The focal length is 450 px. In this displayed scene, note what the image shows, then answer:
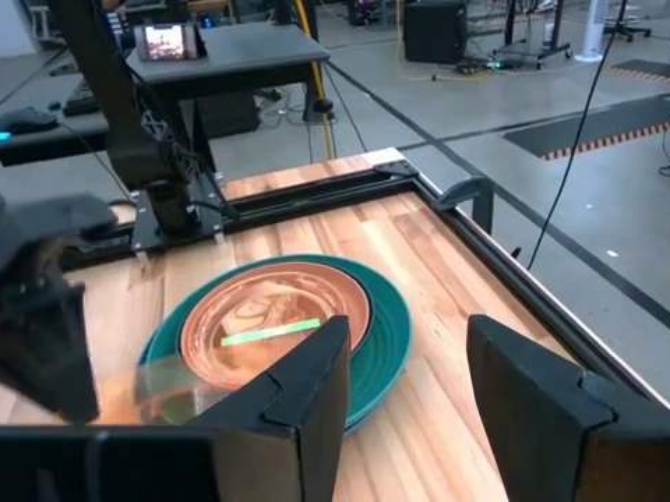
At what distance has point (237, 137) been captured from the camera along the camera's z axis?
3.15 m

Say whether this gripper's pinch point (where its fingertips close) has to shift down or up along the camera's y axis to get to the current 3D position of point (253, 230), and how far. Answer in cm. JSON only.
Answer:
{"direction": "up", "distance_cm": 4.8}

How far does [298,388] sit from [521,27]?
5.29 meters

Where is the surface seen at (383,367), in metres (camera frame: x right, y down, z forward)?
(0.043, 0.103, 0.397)

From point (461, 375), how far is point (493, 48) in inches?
176.94

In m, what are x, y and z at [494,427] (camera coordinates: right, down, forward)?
(0.032, 0.035, 0.086)

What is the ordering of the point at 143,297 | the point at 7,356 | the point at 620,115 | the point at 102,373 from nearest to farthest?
the point at 7,356, the point at 102,373, the point at 143,297, the point at 620,115

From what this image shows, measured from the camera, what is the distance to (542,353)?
0.08m

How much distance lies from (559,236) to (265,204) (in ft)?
5.25

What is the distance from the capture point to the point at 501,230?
1.96 meters

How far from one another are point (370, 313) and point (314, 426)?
15.18 inches

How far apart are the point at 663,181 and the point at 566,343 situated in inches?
90.66

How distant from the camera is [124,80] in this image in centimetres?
51.9

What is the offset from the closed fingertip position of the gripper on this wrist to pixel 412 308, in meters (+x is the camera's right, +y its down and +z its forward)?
(0.068, 0.046, 0.391)

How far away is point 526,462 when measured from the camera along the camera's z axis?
0.239 ft

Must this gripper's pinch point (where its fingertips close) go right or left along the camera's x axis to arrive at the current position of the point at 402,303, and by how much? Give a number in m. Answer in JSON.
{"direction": "right", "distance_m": 0.050}

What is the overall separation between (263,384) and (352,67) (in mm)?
4691

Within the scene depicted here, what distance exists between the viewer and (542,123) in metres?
2.87

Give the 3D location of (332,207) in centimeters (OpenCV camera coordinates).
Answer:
(-0.1, -6.8, 69.7)

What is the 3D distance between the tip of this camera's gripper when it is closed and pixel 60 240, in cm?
21.0

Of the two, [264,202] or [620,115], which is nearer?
[264,202]

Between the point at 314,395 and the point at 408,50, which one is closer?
the point at 314,395

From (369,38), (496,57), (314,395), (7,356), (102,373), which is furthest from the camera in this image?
(369,38)

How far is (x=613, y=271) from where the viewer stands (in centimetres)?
166.8

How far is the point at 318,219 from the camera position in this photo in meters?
0.68

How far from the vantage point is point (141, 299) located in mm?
570
